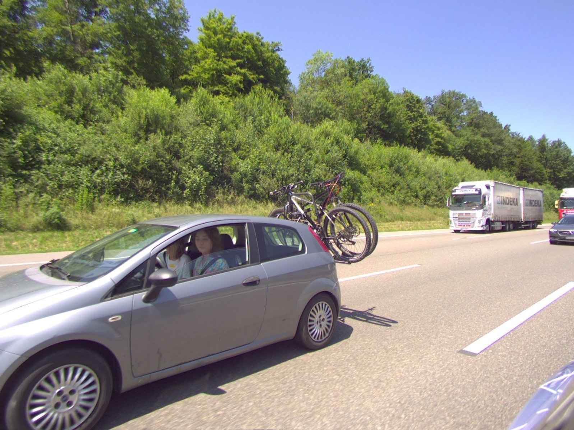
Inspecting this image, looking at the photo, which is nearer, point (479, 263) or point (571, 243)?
point (479, 263)

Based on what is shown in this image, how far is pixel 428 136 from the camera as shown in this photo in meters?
74.3

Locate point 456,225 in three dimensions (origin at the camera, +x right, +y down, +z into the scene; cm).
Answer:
(1327, 81, 2898)

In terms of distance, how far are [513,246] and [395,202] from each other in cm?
2495

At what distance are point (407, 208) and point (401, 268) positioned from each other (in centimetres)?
3359

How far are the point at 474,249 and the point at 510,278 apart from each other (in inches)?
279

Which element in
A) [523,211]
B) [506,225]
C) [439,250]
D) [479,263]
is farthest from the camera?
[523,211]

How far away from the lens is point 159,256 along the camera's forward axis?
391cm

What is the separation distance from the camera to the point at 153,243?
3.92m

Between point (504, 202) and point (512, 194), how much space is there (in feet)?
7.73

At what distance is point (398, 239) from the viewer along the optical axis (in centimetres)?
2001

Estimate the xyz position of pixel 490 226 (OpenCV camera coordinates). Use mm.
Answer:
(15439, 821, 28203)

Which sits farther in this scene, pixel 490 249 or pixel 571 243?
pixel 571 243

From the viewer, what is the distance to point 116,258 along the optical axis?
3701 millimetres

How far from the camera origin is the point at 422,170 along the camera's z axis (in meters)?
50.9

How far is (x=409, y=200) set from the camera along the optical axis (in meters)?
43.2

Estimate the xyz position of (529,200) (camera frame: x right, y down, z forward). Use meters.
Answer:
(23.09, -1.36, 35.59)

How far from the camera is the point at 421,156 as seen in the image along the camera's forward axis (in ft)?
180

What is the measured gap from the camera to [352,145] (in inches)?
1656

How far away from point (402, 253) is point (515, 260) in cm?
335

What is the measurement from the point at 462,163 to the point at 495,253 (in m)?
68.1

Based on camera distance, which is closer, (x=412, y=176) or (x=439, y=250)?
(x=439, y=250)

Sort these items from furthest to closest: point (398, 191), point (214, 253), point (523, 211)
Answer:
point (398, 191) → point (523, 211) → point (214, 253)
